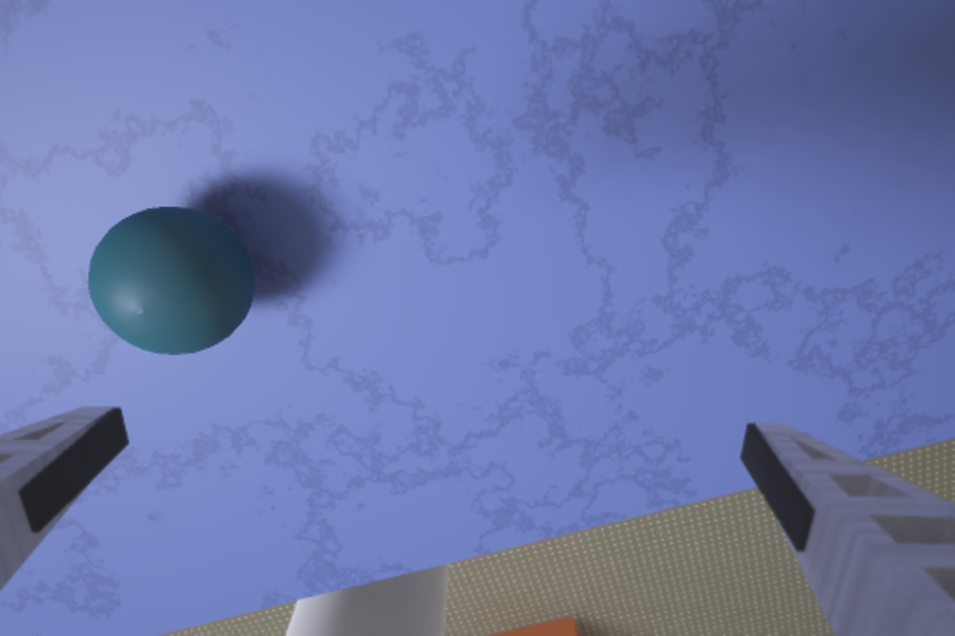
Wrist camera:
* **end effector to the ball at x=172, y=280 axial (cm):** 6.5
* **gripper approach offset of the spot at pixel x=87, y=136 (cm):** 10.3
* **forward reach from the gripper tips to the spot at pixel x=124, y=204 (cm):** 10.3
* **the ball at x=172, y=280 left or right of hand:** left
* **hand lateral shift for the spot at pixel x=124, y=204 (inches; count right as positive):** -4.2
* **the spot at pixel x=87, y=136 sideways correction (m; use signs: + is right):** -0.112
